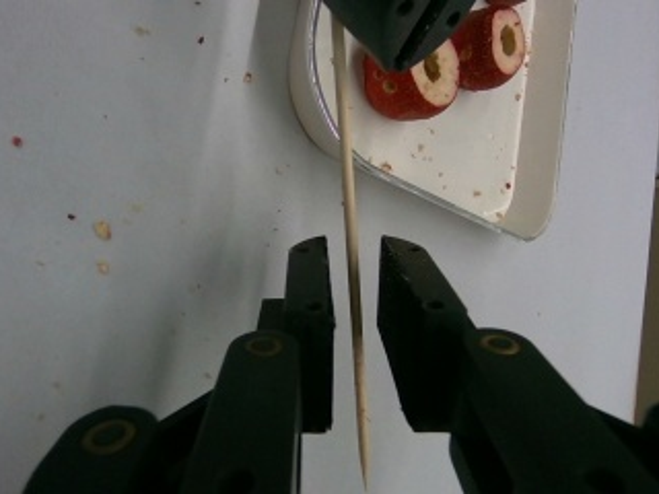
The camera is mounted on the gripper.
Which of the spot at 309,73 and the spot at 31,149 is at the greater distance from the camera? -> the spot at 309,73
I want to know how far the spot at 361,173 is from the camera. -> ~151 millimeters
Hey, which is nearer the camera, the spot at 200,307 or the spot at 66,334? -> the spot at 66,334
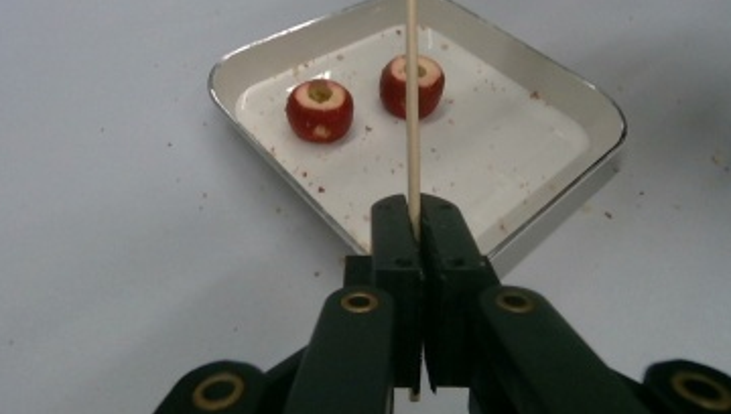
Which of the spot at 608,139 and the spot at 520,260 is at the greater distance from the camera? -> the spot at 608,139
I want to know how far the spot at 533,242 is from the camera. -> ~177 millimeters
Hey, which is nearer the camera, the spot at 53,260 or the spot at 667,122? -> the spot at 53,260
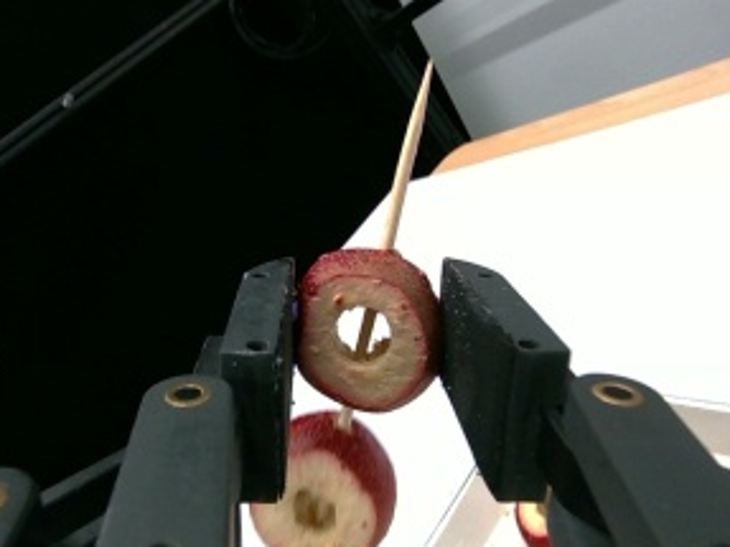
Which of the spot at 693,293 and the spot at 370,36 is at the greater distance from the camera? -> the spot at 370,36
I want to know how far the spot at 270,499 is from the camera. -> ~76 millimeters
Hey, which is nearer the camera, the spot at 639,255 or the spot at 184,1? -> the spot at 639,255
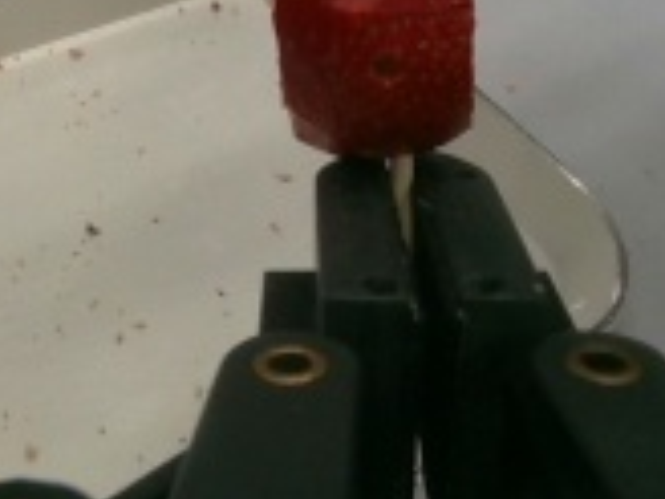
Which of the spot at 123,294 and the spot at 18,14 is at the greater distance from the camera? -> the spot at 18,14
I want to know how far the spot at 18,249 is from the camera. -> ~183 millimeters
